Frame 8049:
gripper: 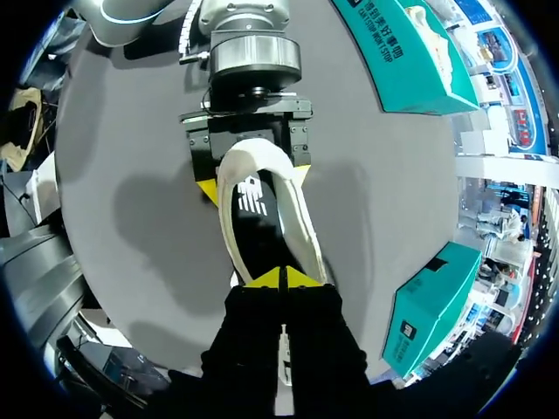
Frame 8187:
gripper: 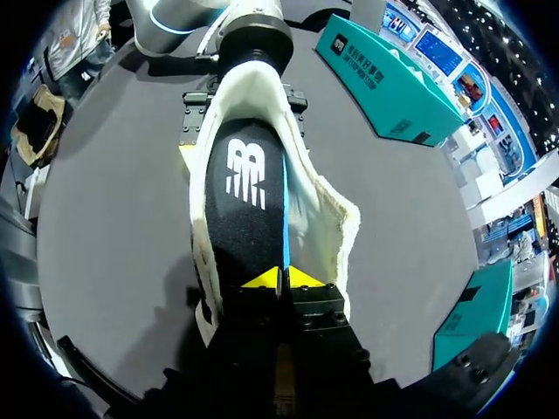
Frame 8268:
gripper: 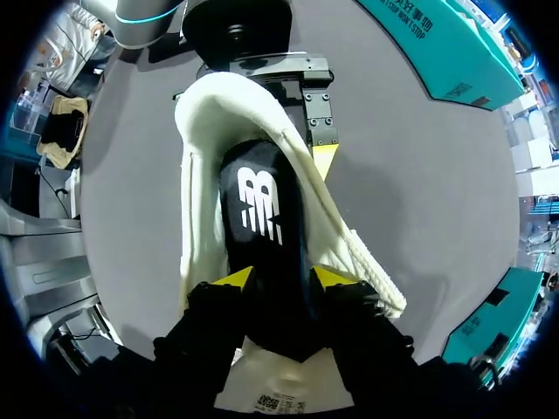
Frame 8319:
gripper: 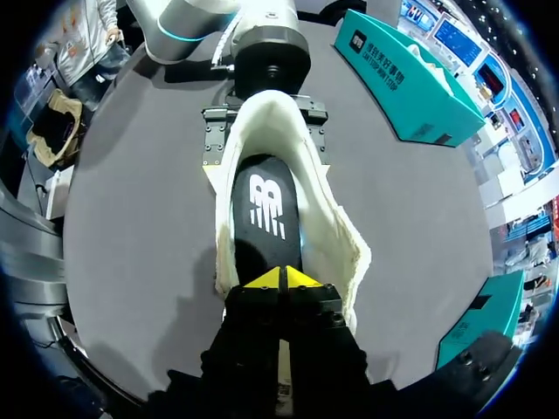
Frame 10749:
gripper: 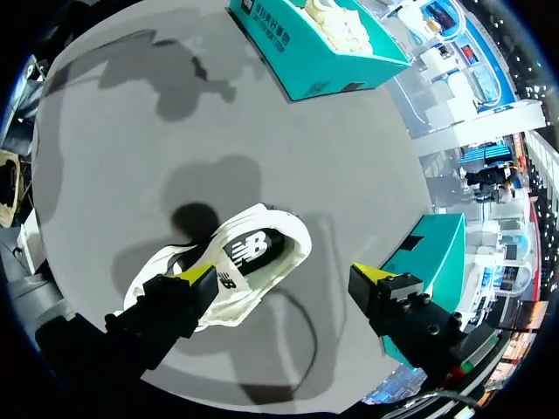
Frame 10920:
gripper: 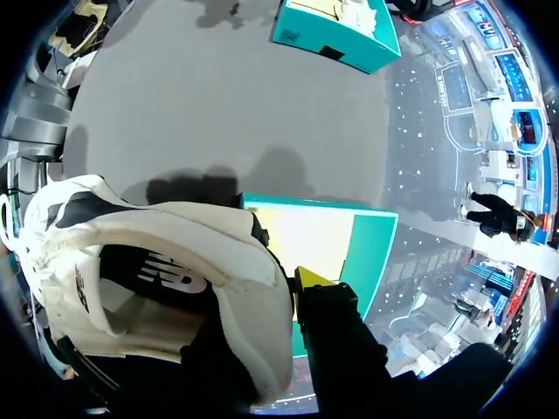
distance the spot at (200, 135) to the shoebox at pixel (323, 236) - 14.3 in
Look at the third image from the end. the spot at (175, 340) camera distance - 5.3 in
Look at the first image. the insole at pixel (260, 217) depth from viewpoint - 7.7 in
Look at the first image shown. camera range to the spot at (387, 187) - 11.6 in
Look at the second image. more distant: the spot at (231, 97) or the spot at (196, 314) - the spot at (196, 314)
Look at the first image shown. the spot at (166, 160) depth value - 7.8 in
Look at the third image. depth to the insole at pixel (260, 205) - 4.0 in
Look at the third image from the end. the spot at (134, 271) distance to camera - 6.0 in
